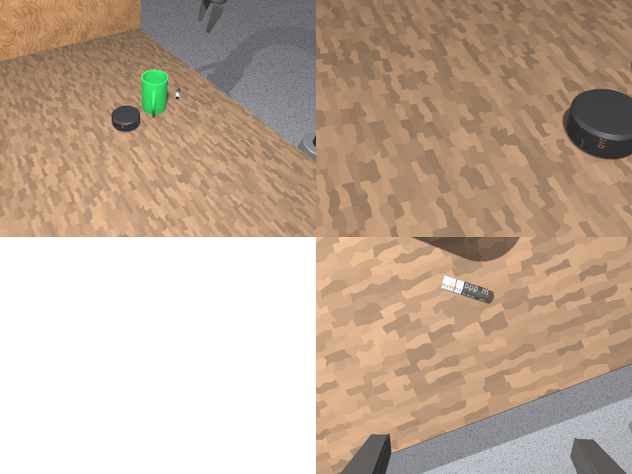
distance from the battery near (465, 288) to pixel (580, 415)?
a) 0.243 m
b) 0.906 m
c) 0.125 m
d) 0.469 m
b)

Is it pixel (580, 415) or pixel (549, 370) that's farther from the camera?
a) pixel (549, 370)
b) pixel (580, 415)
b)

Is it the battery near (465, 288) or pixel (619, 416) that's farther from the camera?
a) the battery near (465, 288)
b) pixel (619, 416)
b)

Depth-wise, pixel (419, 459) or pixel (378, 242): which comes first?
a) pixel (419, 459)
b) pixel (378, 242)
b)

Please tell me the depth of pixel (411, 295) as seen from the camera.
a) 0.662 m
b) 0.340 m
b)

how far away is pixel (438, 411) from the camera in this shot
a) 0.371 m
b) 0.755 m
a)

